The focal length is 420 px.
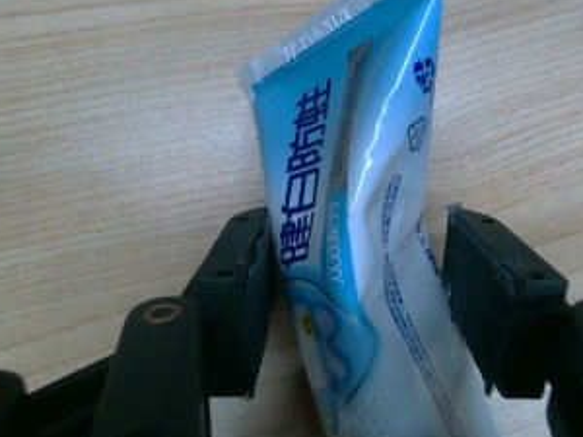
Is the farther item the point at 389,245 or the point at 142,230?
the point at 142,230

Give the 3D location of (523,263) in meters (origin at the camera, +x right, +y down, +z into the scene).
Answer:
(0.040, 0.008, 0.069)

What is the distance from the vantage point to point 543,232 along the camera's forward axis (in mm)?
108

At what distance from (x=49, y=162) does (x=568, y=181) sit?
0.460ft

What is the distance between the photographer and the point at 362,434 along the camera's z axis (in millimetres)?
69

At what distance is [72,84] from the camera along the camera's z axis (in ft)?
0.393

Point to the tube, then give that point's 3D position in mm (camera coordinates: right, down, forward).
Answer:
(354, 160), at (11, -10, 72)

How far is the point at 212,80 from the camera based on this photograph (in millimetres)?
118

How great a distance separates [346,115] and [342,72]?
0.011 meters

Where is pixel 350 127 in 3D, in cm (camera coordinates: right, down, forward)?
(1.1, -1.6, 7.5)

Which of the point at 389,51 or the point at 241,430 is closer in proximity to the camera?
the point at 389,51

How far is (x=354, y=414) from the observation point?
7.0 cm

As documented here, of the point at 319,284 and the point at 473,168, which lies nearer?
the point at 319,284

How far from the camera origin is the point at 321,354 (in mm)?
75

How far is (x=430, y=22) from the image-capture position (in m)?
0.071

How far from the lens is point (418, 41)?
0.071 m

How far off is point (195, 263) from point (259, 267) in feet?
0.121
